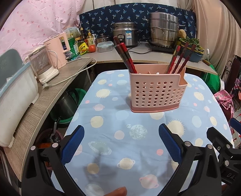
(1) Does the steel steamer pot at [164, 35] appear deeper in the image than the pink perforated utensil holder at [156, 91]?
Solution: Yes.
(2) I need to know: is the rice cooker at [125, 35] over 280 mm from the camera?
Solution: Yes.
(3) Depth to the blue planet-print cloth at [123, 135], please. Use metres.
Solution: 0.255 m.
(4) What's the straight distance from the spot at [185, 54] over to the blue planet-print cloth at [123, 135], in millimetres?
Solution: 767 mm.
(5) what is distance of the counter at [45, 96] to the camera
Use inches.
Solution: 12.7 in.
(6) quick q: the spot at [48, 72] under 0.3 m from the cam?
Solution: No.
